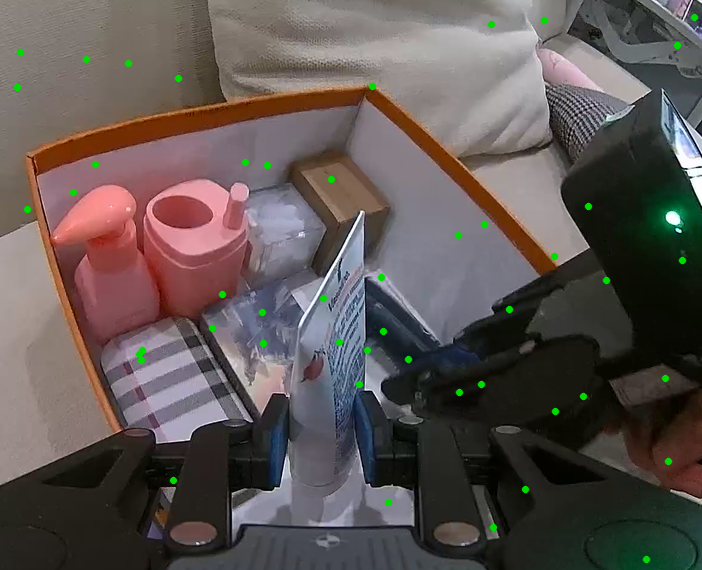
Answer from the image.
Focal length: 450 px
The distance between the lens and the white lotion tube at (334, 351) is twelve centimetres.
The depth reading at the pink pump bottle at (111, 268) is nineteen centimetres.
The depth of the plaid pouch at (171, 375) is twenty-two centimetres.
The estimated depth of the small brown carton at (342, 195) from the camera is twenty-nine centimetres.
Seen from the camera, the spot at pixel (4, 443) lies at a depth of eighteen centimetres.
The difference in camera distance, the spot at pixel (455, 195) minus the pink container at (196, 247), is five centimetres.
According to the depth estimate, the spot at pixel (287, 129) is twenty-seven centimetres from the camera.
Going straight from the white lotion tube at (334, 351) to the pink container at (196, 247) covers twelve centimetres.
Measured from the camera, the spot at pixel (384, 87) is thirty-four centimetres away.
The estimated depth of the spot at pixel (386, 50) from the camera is thirty-four centimetres.
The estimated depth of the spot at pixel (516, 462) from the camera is eight centimetres.
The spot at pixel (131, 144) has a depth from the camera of twenty centimetres.
